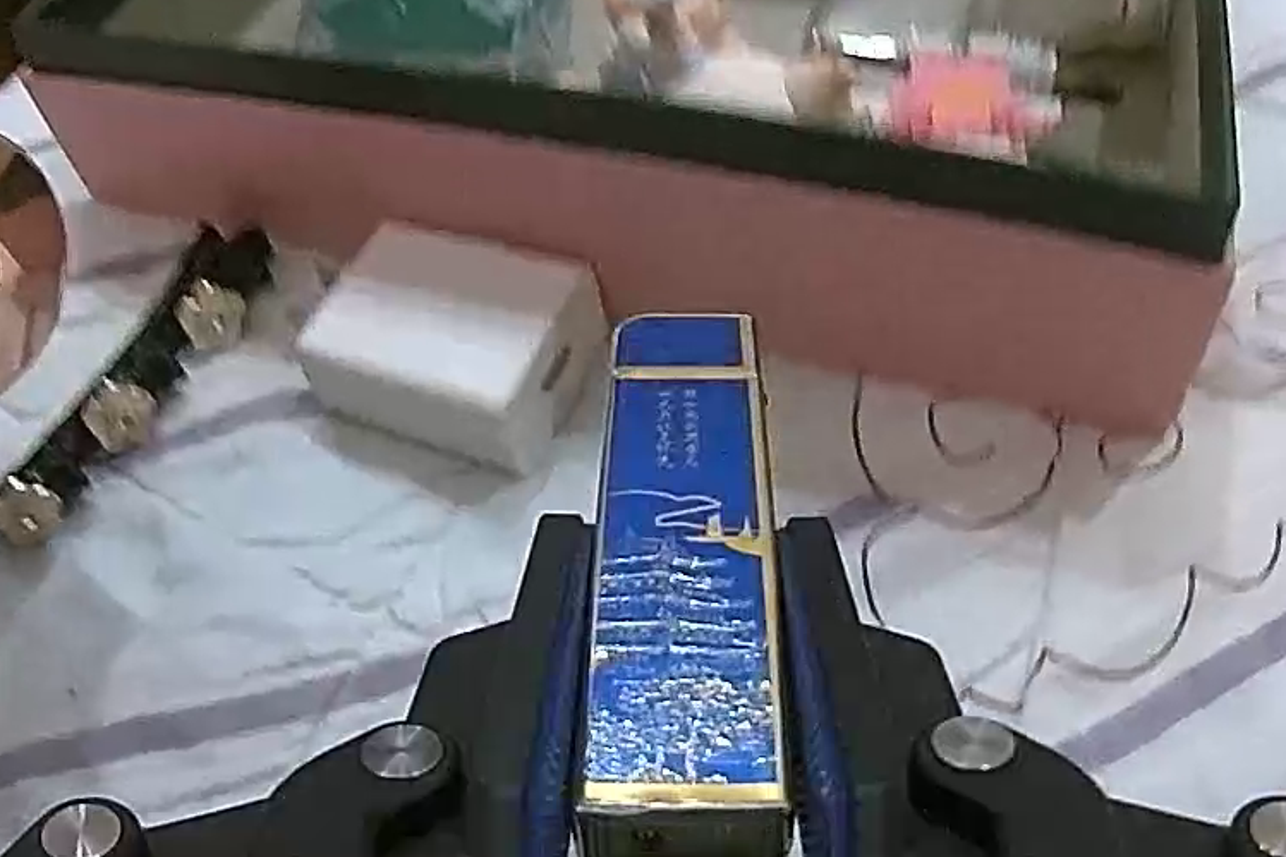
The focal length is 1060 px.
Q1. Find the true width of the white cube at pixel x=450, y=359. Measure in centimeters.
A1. 5 centimeters.

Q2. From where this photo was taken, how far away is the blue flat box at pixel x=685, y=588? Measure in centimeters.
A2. 10 centimeters.

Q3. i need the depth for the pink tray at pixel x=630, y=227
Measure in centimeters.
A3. 19 centimeters.

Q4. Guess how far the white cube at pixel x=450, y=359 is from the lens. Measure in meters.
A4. 0.19 meters.

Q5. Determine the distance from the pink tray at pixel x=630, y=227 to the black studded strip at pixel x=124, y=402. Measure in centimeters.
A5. 11 centimeters.

